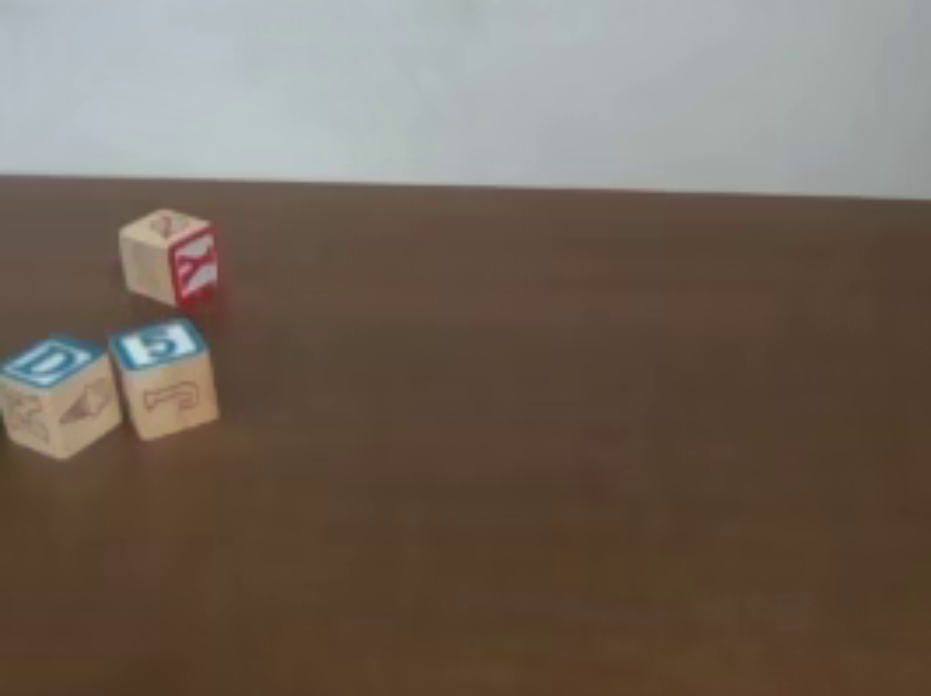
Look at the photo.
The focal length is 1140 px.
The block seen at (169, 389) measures 3.1 cm across.
